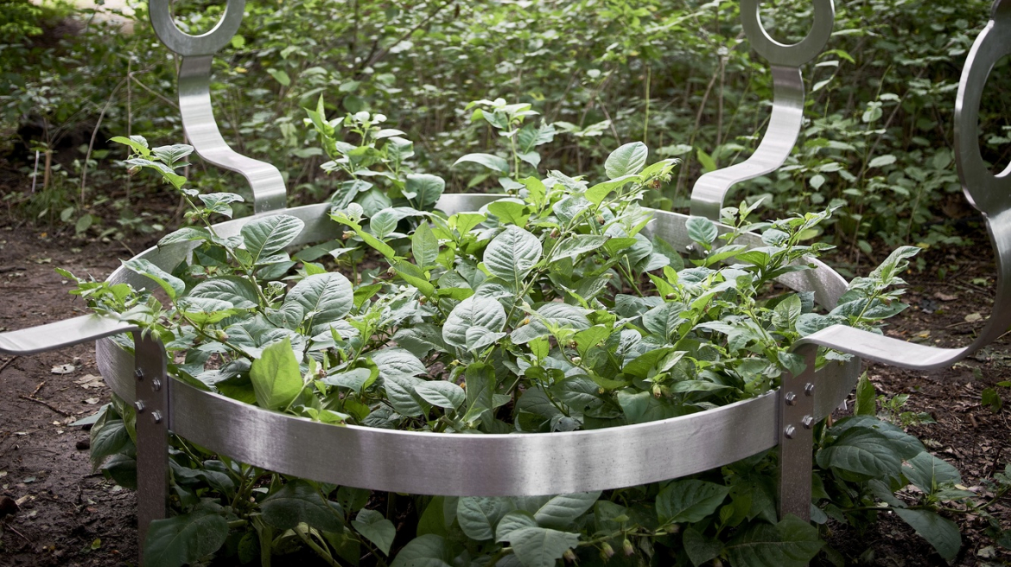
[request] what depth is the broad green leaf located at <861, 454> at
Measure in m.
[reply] 1.95m
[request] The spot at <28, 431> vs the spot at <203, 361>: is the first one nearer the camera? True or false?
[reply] false
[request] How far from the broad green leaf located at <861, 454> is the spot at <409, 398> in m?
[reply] 0.65m
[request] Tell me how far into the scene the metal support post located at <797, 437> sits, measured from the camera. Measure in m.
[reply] 1.80m
